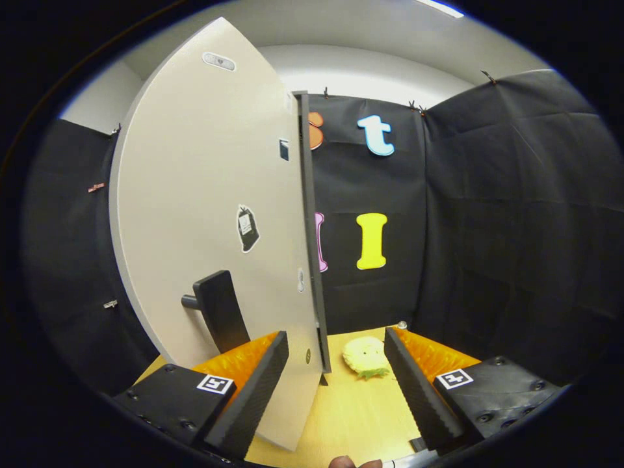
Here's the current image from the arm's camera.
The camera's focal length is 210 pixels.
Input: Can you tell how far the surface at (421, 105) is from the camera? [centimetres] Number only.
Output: 104
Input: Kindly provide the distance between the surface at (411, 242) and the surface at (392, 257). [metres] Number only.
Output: 0.16
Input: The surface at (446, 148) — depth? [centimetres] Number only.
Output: 90
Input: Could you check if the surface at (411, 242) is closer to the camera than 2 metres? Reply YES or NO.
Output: YES
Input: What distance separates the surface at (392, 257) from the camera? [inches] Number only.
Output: 44
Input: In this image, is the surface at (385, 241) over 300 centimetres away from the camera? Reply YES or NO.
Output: NO
